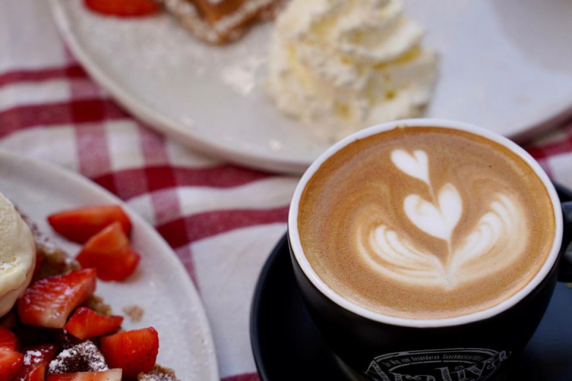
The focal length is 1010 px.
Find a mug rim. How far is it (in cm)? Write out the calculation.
Location: (425, 322)
Edges: (287, 228), (562, 228)
Span in the image = 562 - 287 = 275 px
Real span ≈ 9.5 cm
Depth = focal length · real span / span in the image = 1010 · 9.5 / 275 = 34.9 cm
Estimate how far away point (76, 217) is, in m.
0.446
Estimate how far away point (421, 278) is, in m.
0.348
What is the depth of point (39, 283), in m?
0.401
